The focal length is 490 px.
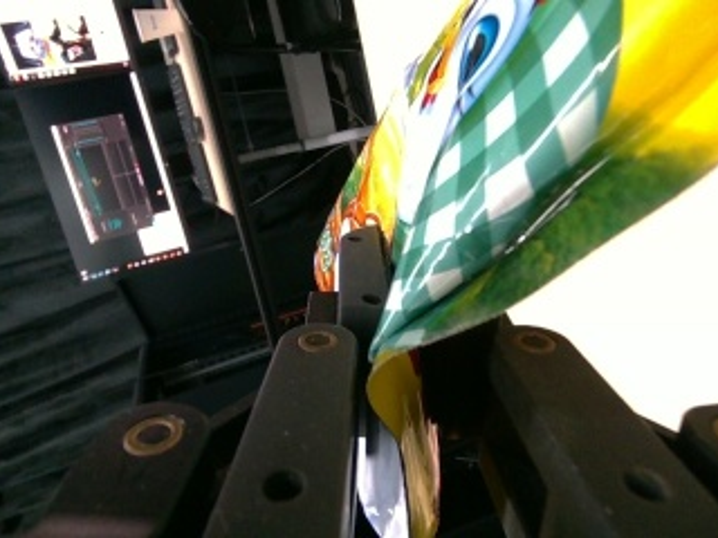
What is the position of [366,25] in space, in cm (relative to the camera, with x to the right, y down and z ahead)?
(0.9, -27.5, 54.8)

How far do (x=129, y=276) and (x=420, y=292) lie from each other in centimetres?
174.4

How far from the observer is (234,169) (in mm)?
1145

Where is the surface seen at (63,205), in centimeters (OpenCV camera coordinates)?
(-89.7, -19.5, 148.7)

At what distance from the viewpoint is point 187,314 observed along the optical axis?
1.786m

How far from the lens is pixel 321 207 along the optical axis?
6.770ft

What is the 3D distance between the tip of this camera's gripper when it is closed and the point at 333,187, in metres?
2.027

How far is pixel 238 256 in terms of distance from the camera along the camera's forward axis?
5.586 feet

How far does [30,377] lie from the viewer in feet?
6.337

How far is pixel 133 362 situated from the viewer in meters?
2.016

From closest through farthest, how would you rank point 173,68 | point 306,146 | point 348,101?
point 173,68, point 306,146, point 348,101

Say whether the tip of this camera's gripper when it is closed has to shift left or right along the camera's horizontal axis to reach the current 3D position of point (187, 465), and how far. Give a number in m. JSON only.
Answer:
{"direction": "left", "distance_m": 0.031}

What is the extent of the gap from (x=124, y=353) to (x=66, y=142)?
913 millimetres

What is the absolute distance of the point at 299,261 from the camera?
1.950 metres

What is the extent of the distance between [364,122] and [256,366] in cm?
102.0

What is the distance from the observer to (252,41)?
47.42 inches

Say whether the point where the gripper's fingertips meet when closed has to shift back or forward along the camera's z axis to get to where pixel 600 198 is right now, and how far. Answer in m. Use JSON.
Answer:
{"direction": "back", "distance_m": 0.055}

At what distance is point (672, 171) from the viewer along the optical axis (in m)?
0.052

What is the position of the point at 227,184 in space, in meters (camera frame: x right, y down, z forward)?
(-0.313, -0.201, 1.169)

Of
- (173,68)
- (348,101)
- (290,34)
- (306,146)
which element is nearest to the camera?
(290,34)

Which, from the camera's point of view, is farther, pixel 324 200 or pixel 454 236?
pixel 324 200

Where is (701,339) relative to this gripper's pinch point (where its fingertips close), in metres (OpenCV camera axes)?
(0.191, 0.040, 0.172)

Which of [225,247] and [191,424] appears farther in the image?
[225,247]

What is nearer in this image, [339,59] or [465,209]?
[465,209]

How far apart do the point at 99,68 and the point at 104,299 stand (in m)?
0.908

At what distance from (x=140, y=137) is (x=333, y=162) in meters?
0.806

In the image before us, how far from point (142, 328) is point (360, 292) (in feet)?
6.103
